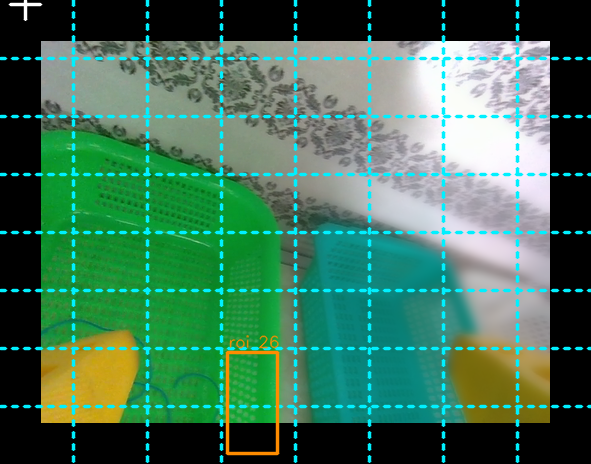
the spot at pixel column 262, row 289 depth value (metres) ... 0.33
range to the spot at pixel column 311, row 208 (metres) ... 0.44
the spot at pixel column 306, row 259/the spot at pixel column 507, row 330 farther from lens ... spot at pixel column 507, row 330
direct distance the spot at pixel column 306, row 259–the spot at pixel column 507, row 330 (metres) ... 0.46
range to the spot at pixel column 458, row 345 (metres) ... 0.09
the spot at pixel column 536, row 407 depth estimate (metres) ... 0.06
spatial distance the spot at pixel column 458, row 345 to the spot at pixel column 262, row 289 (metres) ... 0.25
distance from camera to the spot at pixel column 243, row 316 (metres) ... 0.34
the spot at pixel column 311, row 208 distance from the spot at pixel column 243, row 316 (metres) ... 0.18
